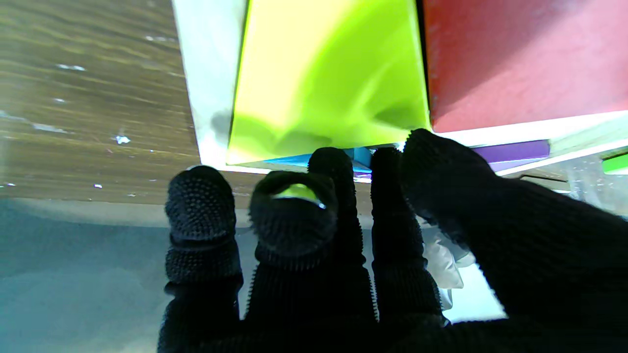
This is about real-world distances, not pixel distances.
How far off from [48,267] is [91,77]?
1.282ft

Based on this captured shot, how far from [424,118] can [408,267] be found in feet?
0.229

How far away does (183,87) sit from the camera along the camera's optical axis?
85mm

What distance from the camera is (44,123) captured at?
107mm

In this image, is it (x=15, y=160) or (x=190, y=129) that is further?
(x=15, y=160)

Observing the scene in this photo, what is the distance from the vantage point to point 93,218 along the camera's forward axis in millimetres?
351

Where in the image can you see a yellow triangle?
(324,73)

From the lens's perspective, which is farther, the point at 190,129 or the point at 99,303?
the point at 99,303

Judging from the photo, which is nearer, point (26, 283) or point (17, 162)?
point (17, 162)

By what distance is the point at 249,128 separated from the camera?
8.9cm

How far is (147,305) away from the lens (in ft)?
1.173

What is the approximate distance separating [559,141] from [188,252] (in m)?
0.161

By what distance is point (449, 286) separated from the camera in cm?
61.6

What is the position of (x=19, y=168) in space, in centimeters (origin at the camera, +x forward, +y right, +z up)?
(16.5, -18.9, 0.4)

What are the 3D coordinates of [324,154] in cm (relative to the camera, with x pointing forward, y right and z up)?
(10.4, 0.1, 0.8)

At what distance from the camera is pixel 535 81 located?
63mm

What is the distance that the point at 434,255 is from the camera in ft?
1.999
